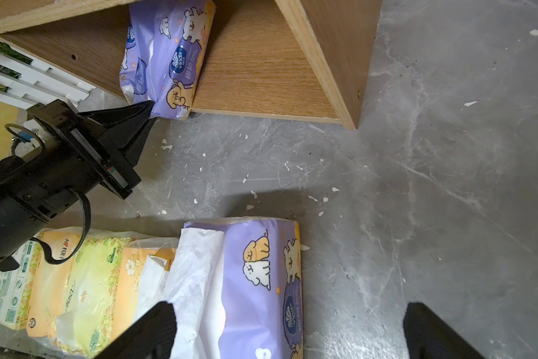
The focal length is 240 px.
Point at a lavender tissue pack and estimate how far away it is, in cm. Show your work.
Position in the image: (165, 52)
Endpoints: (125, 45), (204, 57)
Span in the image = sqrt((204 - 125)^2 + (57 - 45)^2) = 80 px
True span: about 9.4 cm
Depth = focal length * true span / span in the image = 240 * 9.4 / 80 = 28.2 cm
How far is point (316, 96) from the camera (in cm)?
23.8
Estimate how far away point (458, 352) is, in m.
0.07
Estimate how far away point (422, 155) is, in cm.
21.0
